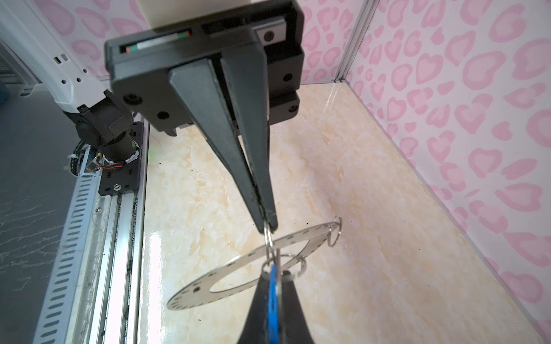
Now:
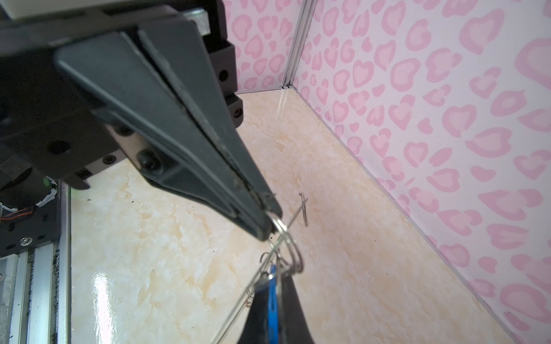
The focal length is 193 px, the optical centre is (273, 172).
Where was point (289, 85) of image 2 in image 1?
[342, 79]
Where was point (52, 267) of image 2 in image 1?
[132, 211]
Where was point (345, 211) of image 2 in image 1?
[387, 213]
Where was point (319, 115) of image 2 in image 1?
[370, 113]
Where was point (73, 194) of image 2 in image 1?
[150, 157]
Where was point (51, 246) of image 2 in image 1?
[132, 194]
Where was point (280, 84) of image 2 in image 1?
[332, 77]
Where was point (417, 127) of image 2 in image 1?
[491, 132]
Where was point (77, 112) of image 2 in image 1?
moved
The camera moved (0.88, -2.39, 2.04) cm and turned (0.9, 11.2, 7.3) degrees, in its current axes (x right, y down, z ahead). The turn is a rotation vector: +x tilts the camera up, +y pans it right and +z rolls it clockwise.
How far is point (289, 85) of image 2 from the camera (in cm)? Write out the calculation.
In image 1: (342, 79)
Lens distortion: small
Corrected for the turn = (342, 79) rotated by (-0.9, -11.2, -7.3) degrees = (290, 81)
Shift in y = 81 − 85 = -4 px, too small to triangulate
Depth ≈ 85.5 cm
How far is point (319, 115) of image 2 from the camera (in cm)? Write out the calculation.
In image 1: (370, 113)
Lens distortion: small
Corrected for the turn = (370, 113) rotated by (-0.9, -11.2, -7.3) degrees = (319, 112)
Shift in y = 112 − 115 = -3 px, too small to triangulate
Depth ≈ 75.8 cm
